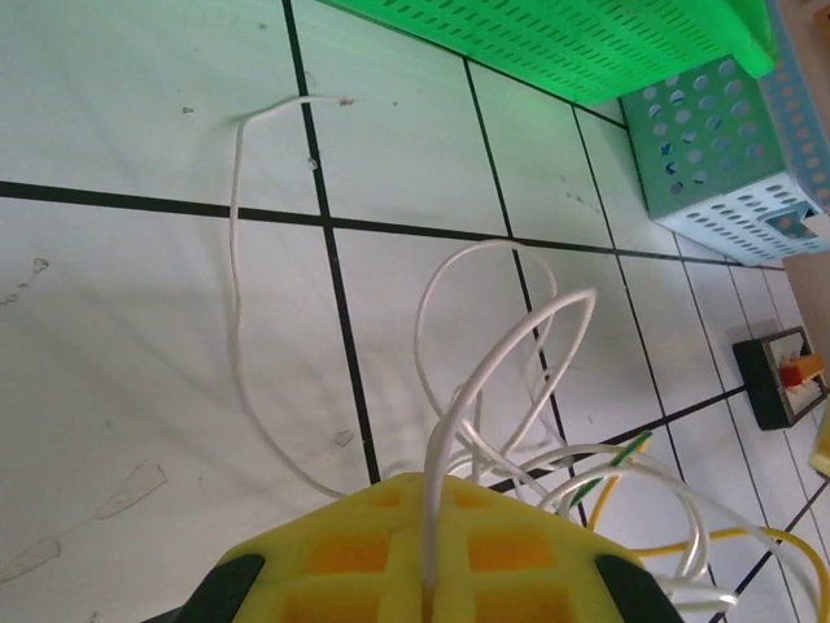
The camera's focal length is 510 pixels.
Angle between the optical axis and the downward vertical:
44 deg
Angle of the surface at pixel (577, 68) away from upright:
15 deg
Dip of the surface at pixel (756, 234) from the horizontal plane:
85 deg
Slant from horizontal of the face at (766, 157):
81 deg
